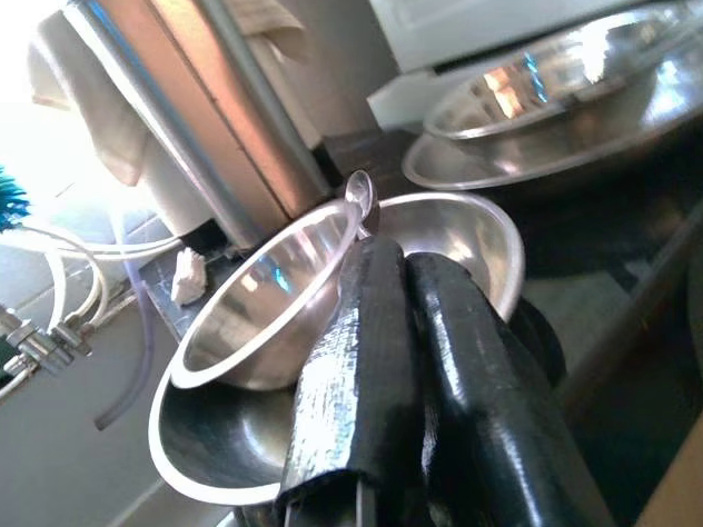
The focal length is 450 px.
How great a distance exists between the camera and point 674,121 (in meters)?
0.198

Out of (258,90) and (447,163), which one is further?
(258,90)

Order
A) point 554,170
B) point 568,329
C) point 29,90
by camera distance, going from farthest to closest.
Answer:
point 29,90 > point 554,170 > point 568,329

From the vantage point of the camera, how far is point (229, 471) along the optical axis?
17.2 centimetres

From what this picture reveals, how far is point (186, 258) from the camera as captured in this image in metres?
0.451

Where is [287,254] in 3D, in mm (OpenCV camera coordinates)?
(-36, -5, 254)

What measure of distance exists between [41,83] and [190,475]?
1.380 ft

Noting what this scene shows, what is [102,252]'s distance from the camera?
49.8 cm

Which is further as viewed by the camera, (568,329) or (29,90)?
(29,90)

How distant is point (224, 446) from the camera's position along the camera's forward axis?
0.191 m

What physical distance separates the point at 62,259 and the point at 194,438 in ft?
1.387

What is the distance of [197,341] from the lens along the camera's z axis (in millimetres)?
229

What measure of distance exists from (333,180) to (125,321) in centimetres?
30.5

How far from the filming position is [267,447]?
0.190 metres

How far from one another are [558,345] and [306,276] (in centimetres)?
13.4

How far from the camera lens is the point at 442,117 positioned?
0.968 ft

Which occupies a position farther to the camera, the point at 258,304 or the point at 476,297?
the point at 258,304

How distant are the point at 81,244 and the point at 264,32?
0.919 feet

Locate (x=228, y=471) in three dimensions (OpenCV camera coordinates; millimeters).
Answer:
(-47, 80, 172)

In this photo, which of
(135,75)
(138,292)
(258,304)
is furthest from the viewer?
(138,292)

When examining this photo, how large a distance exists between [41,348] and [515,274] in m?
0.406

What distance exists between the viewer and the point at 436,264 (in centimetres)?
8.2

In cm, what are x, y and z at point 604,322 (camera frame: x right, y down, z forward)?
(9.7, 2.3, 17.0)
